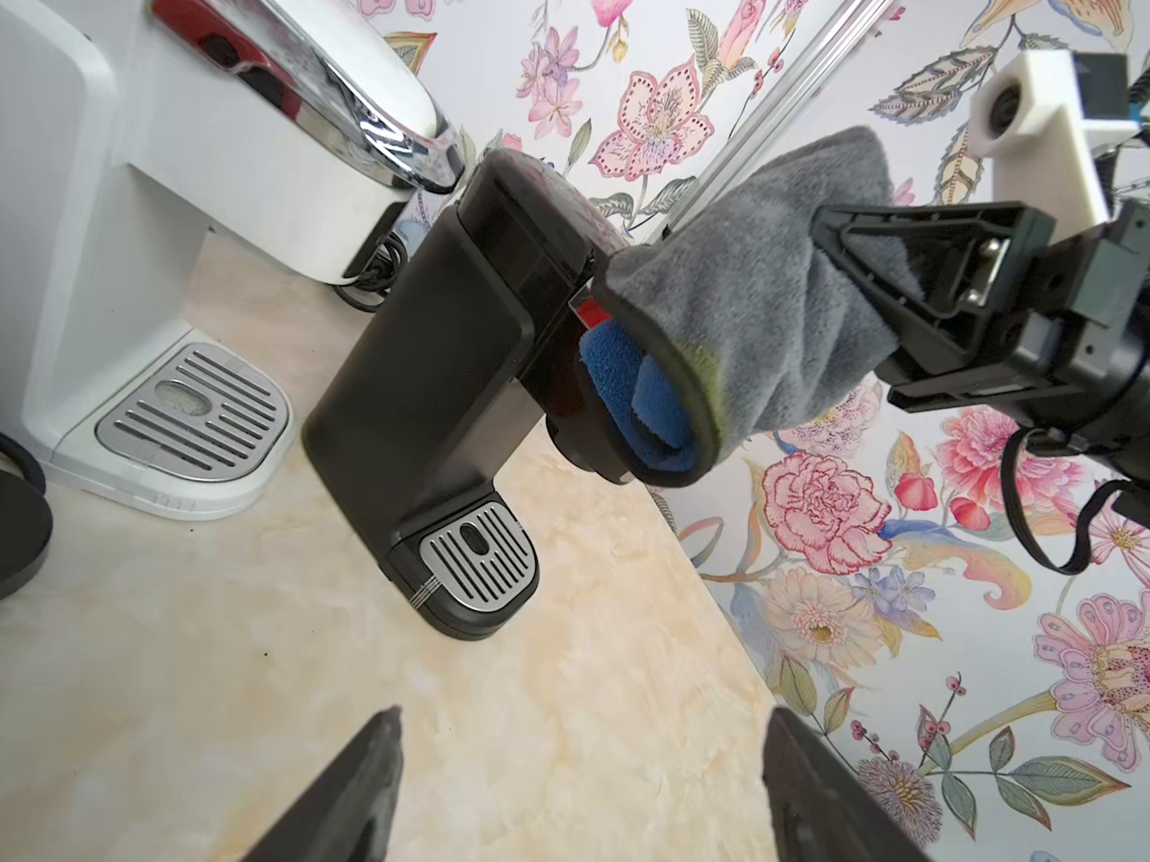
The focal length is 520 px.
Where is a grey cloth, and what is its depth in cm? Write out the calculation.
Pixel: (755, 323)
Endpoints: (707, 208), (816, 417)
Span in the image = sqrt((816 - 707)^2 + (417 - 208)^2) = 236 px
Actual span: about 9.6 cm
Depth = focal length * actual span / span in the image = 520 * 9.6 / 236 = 21.2 cm
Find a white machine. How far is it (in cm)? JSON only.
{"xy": [85, 129], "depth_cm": 17.5}
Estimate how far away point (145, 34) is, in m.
0.17
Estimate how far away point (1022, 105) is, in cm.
21.3
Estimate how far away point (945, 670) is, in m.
0.57
